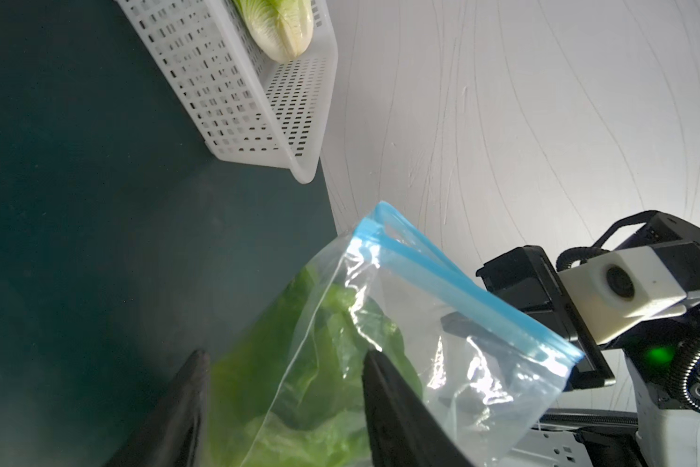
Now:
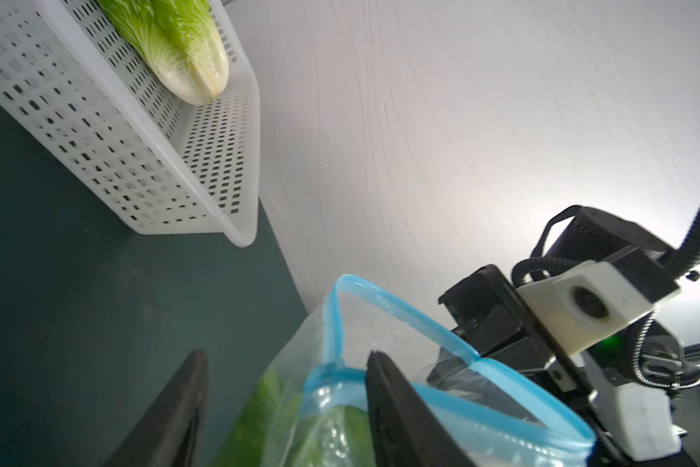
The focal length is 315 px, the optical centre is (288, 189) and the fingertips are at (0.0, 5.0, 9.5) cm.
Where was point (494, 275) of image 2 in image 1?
[537, 254]
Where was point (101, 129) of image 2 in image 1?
[208, 58]
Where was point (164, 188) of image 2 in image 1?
[246, 118]
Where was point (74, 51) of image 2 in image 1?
out of view
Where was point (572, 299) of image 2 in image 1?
[603, 277]
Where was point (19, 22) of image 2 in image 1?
out of view
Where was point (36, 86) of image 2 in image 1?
[165, 17]
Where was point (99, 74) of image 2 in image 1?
[216, 10]
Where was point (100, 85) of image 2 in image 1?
[215, 19]
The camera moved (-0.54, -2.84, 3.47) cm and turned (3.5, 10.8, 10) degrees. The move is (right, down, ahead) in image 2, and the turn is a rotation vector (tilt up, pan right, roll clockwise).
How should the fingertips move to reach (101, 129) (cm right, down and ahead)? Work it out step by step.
In image 1: (208, 58)
Lens distortion: small, but non-square pixels can throw off triangulation
Depth ≈ 19.2 cm
Right of the camera ≈ -11.4 cm
Down from the camera ≈ -3.5 cm
Offset = (right, down, depth) − fingertips = (-11.4, -3.5, 19.2) − (0.0, 5.0, 9.5) = (-11.4, -8.5, 9.7) cm
If I closed now, would that point be between the fingertips? no
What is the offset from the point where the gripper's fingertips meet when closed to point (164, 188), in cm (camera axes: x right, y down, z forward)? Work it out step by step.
In image 1: (246, 118)
Lens distortion: small, but non-square pixels can throw off triangulation
Depth ≈ 22.0 cm
Right of the camera = (x − centre x) × depth ÷ focal length = (164 − 288) × 22.0 ÷ 315 = -8.7 cm
Down from the camera = (y − centre y) × depth ÷ focal length = (188 − 189) × 22.0 ÷ 315 = -0.1 cm
Offset = (right, down, depth) − fingertips = (-8.7, -0.1, 22.0) − (0.0, 5.0, 9.5) = (-8.7, -5.1, 12.5) cm
If I closed now, would that point be between the fingertips? no
